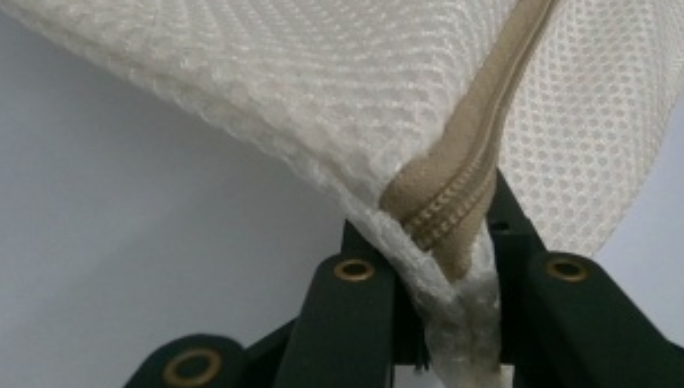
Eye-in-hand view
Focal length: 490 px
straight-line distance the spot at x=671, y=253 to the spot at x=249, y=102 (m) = 0.157
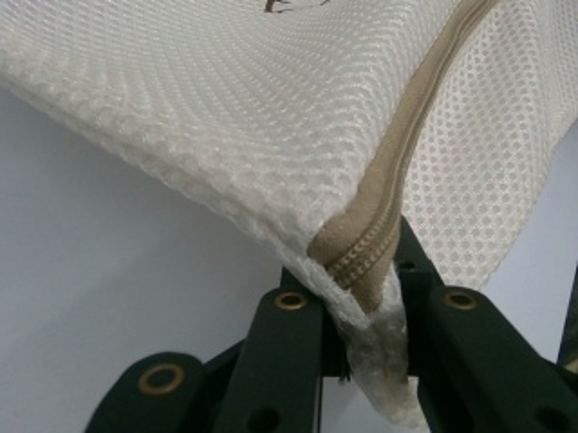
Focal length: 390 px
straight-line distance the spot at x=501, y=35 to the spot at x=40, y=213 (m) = 0.181
